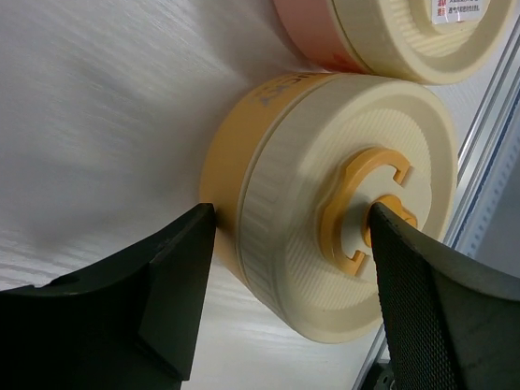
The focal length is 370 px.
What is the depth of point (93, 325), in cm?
6.0
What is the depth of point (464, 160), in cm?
34.6
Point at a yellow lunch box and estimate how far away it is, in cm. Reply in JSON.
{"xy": [292, 184], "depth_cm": 12.3}
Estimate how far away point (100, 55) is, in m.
0.130
